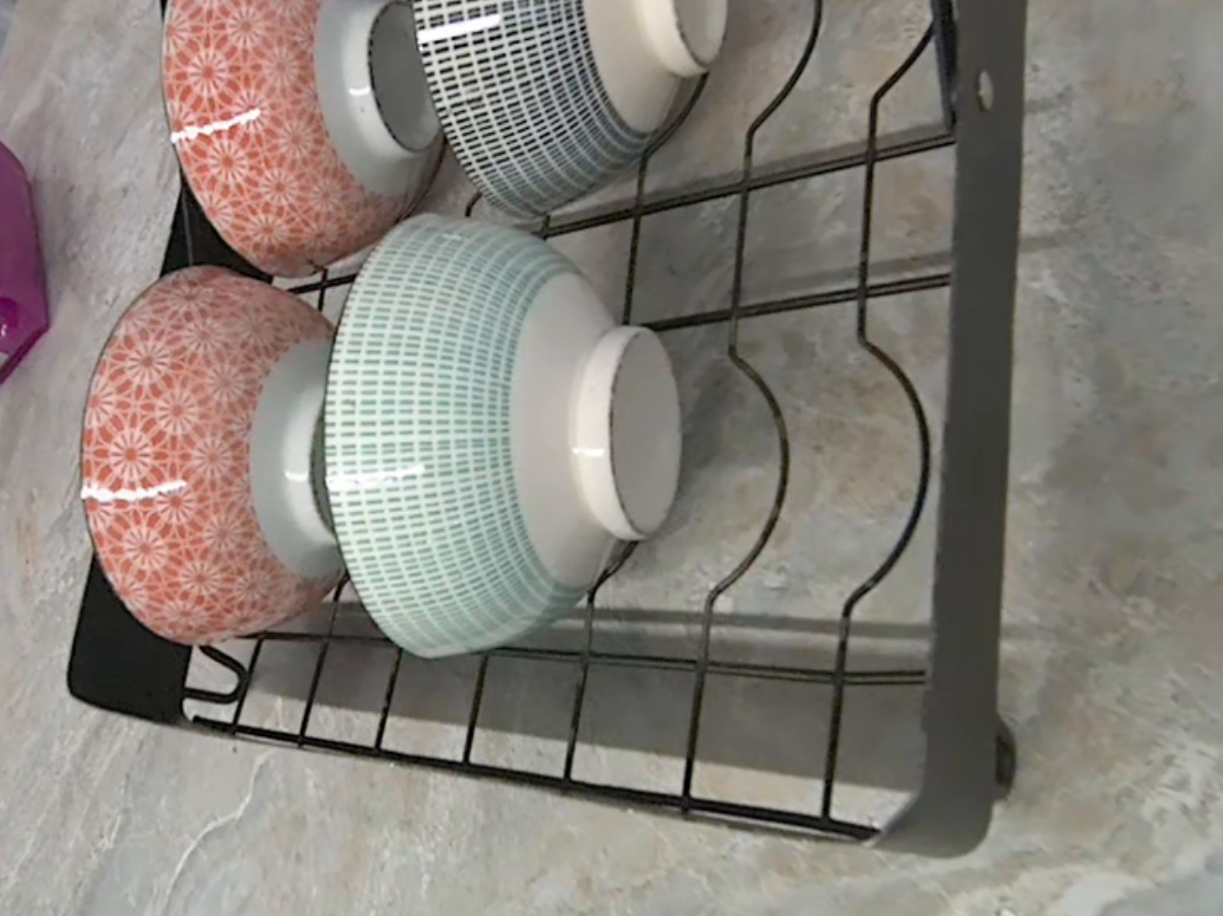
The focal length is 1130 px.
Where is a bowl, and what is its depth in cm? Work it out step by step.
Pixel: (495, 405)
Edge pixels: (322, 436), (680, 436)
Apparent span = 680 − 322 = 358 px
Physical span ≈ 9.2 cm
Distance from the camera = focal length × physical span ÷ apparent span = 1130 × 9.2 ÷ 358 = 29.0 cm
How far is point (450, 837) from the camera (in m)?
0.36
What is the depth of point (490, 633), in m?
0.29
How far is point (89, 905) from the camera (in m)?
0.47
